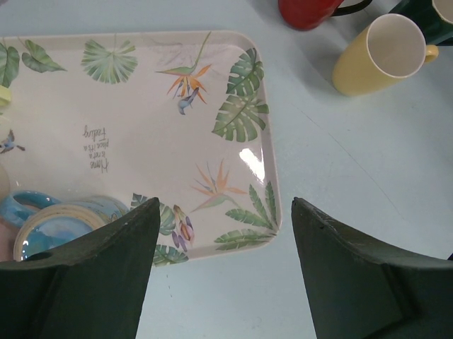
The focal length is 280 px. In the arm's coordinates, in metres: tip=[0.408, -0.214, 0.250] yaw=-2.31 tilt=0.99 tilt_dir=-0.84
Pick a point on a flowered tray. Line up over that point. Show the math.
Flowered tray: at (131, 118)
Where the gripper would land: (202, 202)
Gap right in the picture ≈ -0.095 m
Gap up in the picture ≈ 0.112 m
Picture right, in the arm's axes = (cos(yaw), sin(yaw)) = (cos(-2.31), sin(-2.31)) = (-0.674, -0.739)
Picture up, in the arm's axes = (-sin(yaw), cos(yaw)) = (0.739, -0.674)
Move = gap right × picture right + gap up × picture up = -0.095 × (-0.674, -0.739) + 0.112 × (0.739, -0.674) = (0.147, -0.005) m
New position = tip + move = (0.408, -0.214) + (0.147, -0.005) = (0.555, -0.219) m
Distance to move = √(0.147² + (-0.005)²) = 0.147 m
Already lined up (within 0.02 m)? 0.147 ≥ 0.02, so no
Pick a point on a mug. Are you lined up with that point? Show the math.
Mug: at (389, 52)
Where the gripper would land: (202, 202)
Gap right in the picture ≈ 0.252 m
Gap up in the picture ≈ 0.203 m
Picture right, in the arm's axes = (cos(yaw), sin(yaw)) = (cos(-2.31), sin(-2.31)) = (-0.674, -0.739)
Picture up, in the arm's axes = (-sin(yaw), cos(yaw)) = (0.739, -0.674)
Move = gap right × picture right + gap up × picture up = 0.252 × (-0.674, -0.739) + 0.203 × (0.739, -0.674) = (-0.020, -0.323) m
New position = tip + move = (0.408, -0.214) + (-0.020, -0.323) = (0.388, -0.537) m
Distance to move = √((-0.020)² + (-0.323)²) = 0.324 m
Lined up (within 0.02 m)? 0.324 ≥ 0.02, so no
